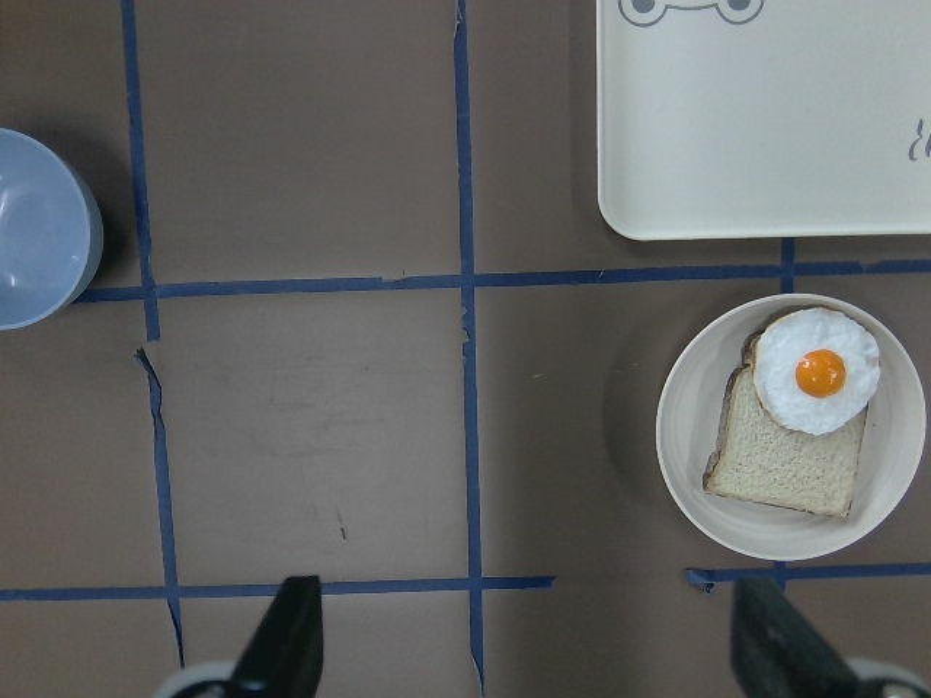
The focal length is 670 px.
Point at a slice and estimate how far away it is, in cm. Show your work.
Position in the image: (780, 466)
Edge pixels: (722, 427), (857, 463)
Size in pixels = sqrt((857 - 722)**2 + (463 - 427)**2) = 140 px
True size ~ 10.6 cm
Distance = focal length * true size / size in pixels = 670 * 10.6 / 140 = 50.7 cm
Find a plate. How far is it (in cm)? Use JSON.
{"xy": [690, 423], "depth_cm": 51.8}
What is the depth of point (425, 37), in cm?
49.5
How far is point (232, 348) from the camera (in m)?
0.520
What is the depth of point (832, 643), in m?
0.541
